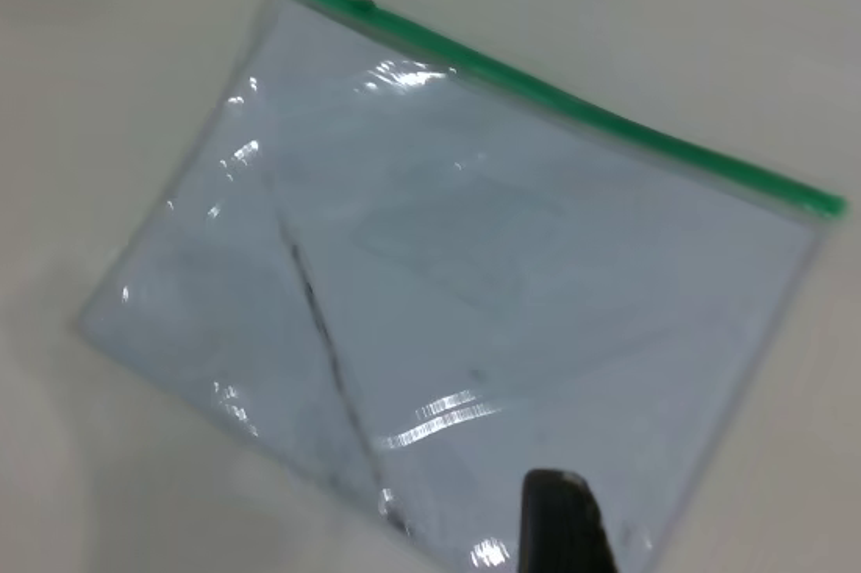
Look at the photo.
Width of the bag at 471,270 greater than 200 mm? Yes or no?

yes

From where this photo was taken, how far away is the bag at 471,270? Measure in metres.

0.449 m or so.

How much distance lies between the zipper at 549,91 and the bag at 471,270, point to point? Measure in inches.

Somewhere around 3.9 in.

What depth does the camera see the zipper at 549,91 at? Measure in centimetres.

46.5 cm, roughly.

